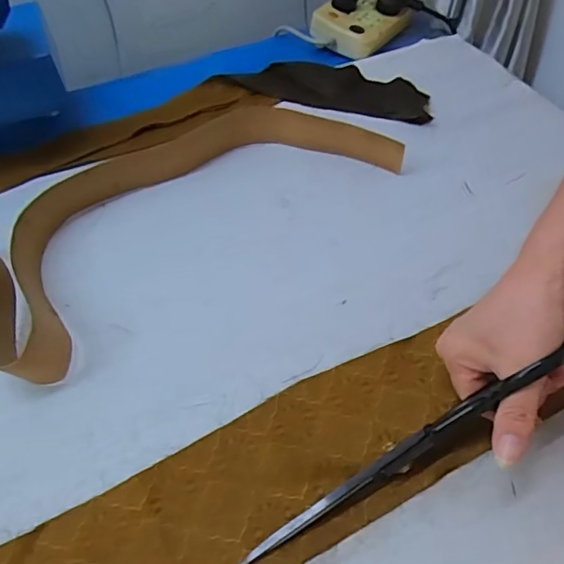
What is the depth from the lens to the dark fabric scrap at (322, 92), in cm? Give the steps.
Edges: (211, 78), (430, 112)
Physical size across the view ~ 28.6 cm
Size in the image = sqrt((430 - 211)**2 + (112 - 78)**2) = 222 px
Focal length ~ 520 px
Depth = focal length * physical size / size in the image = 520 * 28.6 / 222 = 67.0 cm
